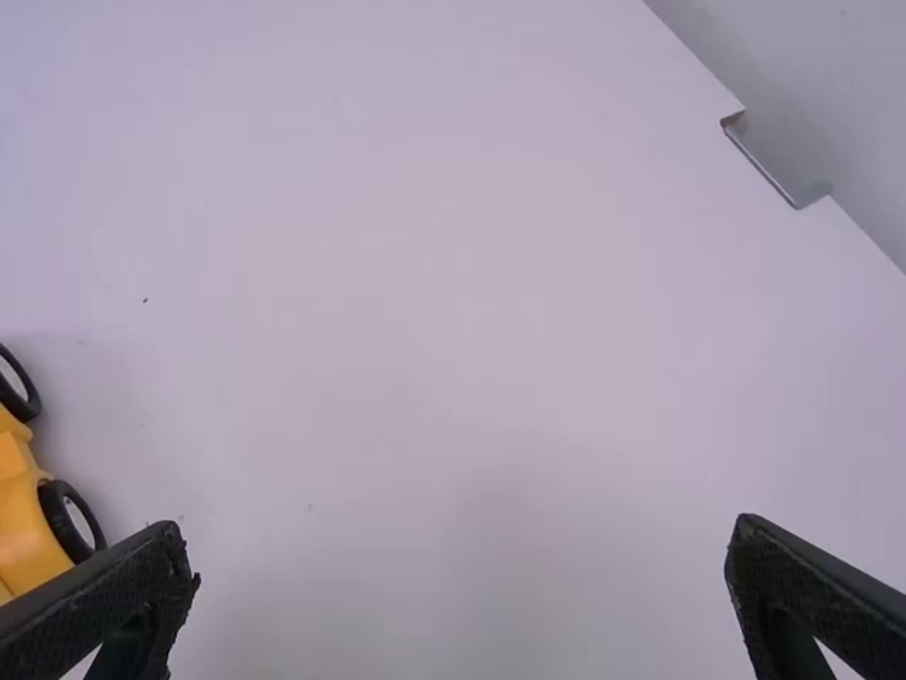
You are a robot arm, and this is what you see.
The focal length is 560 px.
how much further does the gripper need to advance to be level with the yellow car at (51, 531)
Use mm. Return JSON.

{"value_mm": 27}

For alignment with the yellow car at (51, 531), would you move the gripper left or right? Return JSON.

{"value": "left"}

